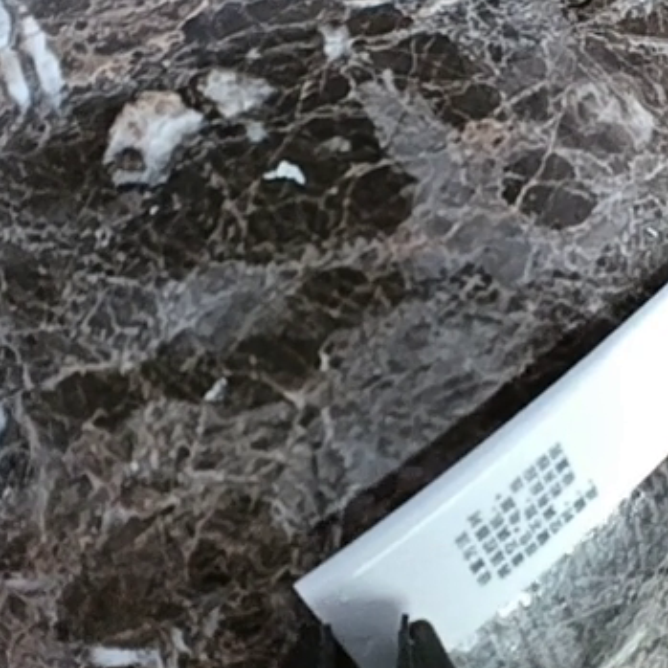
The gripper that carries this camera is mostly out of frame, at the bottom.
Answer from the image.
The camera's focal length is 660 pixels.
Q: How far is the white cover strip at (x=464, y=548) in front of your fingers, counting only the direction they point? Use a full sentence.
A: Counting only the direction the gripper points, the white cover strip at (x=464, y=548) is ahead of the jaw tips by 1.1 cm.
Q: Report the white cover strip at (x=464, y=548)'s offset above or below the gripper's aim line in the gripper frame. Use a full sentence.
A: To line the gripper up with the white cover strip at (x=464, y=548) in its own frame, it must move 1.1 cm up.
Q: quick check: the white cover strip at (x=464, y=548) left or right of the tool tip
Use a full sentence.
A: With respect to the fingers, the white cover strip at (x=464, y=548) is located on the right.
